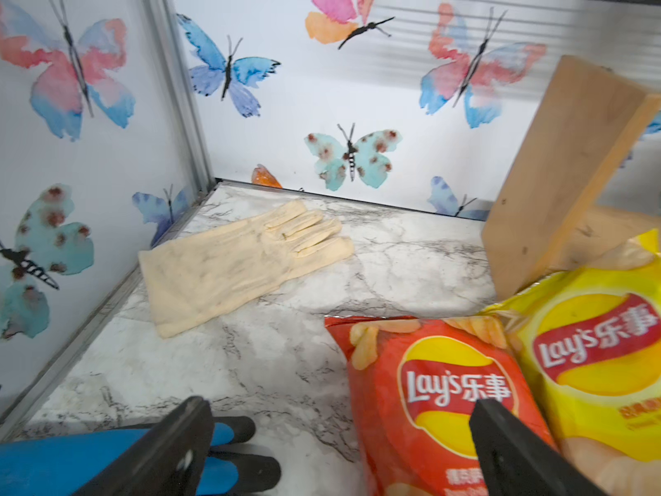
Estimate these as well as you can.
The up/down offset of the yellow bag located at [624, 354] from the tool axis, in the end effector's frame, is 2 inches down.
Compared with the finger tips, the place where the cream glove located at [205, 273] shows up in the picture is higher.
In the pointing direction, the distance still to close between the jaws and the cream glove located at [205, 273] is 9 inches.
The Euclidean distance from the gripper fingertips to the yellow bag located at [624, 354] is 8 inches.
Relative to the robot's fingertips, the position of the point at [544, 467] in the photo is lower.
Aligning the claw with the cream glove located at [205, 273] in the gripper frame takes 6 inches left and 3 inches down.
